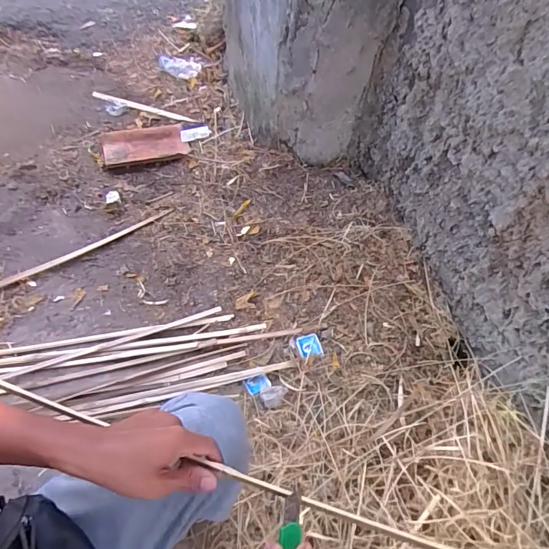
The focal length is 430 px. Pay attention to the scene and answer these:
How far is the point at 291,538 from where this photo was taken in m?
0.401

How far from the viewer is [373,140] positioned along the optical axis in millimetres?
1377

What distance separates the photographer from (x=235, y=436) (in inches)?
20.71

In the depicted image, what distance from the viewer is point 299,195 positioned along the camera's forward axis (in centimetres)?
137.2

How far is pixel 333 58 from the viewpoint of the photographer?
3.969 feet

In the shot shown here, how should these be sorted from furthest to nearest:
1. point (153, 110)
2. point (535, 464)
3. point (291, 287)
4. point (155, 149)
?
1. point (153, 110)
2. point (155, 149)
3. point (291, 287)
4. point (535, 464)

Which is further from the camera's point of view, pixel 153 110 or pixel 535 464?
pixel 153 110

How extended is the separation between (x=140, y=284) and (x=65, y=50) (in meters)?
1.316

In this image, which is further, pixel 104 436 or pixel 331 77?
pixel 331 77

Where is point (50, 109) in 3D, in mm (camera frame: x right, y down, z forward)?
(-885, -650, 1691)

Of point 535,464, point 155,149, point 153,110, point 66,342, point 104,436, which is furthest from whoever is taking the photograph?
point 153,110

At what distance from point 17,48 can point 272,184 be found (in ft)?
4.550

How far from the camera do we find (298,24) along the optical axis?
118.3 centimetres

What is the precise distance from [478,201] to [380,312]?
0.376 metres

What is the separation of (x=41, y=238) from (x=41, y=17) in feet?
4.123

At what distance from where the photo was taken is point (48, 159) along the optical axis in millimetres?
1479

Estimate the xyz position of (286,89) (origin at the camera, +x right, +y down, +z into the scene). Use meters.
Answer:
(0.037, -0.573, 1.324)

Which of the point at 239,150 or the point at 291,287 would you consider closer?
the point at 291,287

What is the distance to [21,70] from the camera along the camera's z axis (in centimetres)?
178.8

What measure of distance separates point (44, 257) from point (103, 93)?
83.9 centimetres

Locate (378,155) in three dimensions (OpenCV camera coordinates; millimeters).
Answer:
(331, -380, 1365)

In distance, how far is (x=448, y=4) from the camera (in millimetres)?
993

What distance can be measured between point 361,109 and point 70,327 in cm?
106.9
